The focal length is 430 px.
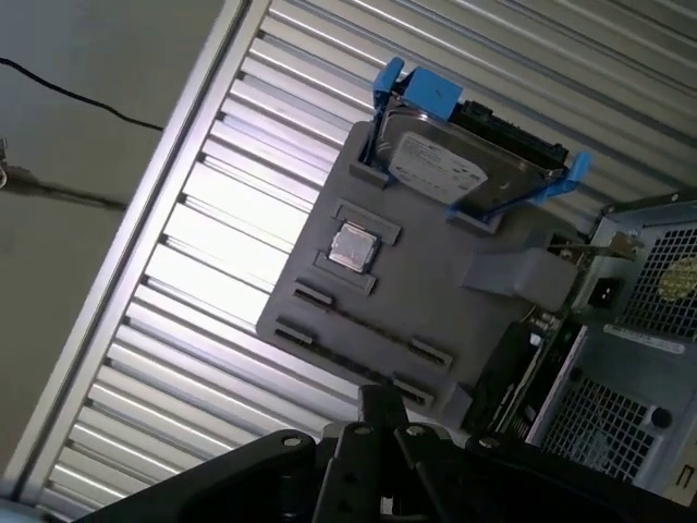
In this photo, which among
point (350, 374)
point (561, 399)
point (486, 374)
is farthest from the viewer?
point (350, 374)

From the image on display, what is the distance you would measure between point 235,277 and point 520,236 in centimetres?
24.9

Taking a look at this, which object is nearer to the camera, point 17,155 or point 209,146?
point 209,146

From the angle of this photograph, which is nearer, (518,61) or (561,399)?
(561,399)

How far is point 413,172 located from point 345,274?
10.0 centimetres

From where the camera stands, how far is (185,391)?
376mm

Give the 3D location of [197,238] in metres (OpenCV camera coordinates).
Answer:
(-0.132, -0.025, 0.375)

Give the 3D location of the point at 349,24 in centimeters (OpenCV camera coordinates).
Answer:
(0.0, -21.2, 37.5)

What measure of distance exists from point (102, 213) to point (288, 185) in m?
0.979

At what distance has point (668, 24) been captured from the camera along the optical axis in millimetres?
378

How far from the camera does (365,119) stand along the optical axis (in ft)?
1.230

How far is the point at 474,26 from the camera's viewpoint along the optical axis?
1.233 feet

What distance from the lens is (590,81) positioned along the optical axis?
0.378 meters

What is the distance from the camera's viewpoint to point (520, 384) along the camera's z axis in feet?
0.980

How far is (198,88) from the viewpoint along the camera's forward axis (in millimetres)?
370

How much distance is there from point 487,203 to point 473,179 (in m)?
0.040

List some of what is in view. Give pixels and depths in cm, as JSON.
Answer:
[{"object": "ram", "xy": [368, 326], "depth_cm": 36.6}]

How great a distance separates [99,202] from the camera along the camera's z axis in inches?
44.76
